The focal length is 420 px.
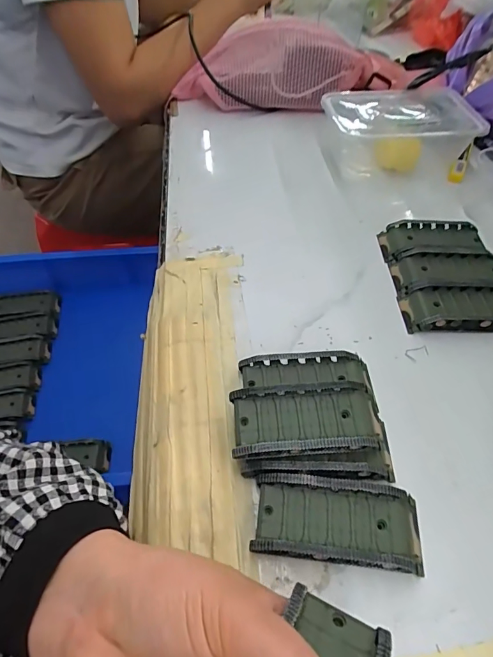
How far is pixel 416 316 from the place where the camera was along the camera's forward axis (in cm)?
35.4

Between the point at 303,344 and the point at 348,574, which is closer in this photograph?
the point at 348,574

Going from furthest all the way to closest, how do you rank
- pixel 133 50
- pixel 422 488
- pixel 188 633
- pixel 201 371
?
pixel 133 50 > pixel 201 371 > pixel 422 488 > pixel 188 633

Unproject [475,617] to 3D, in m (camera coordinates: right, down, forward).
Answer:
(0.124, 0.157, 0.228)

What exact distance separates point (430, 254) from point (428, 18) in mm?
652

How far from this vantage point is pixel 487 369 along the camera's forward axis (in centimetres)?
33.1

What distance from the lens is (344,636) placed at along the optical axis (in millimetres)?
174

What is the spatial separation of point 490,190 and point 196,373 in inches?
15.11

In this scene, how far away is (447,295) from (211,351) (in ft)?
0.682

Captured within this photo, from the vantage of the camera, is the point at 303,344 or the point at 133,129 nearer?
the point at 303,344

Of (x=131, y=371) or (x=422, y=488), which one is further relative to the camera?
(x=131, y=371)

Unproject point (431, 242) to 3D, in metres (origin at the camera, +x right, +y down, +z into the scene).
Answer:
(0.178, -0.083, 0.405)

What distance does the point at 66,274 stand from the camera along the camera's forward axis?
0.671 m

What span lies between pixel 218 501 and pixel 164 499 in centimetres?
3.3

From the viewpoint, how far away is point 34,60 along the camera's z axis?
642 millimetres

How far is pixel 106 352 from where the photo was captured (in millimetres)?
623

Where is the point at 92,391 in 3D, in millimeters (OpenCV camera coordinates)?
(-216, 88, 591)

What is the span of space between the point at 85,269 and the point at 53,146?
256 millimetres

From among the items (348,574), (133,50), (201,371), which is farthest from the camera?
(133,50)

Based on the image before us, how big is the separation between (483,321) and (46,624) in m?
0.346

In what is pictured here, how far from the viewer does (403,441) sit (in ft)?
0.971

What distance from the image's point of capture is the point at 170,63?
66.5cm

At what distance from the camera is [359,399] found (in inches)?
11.02
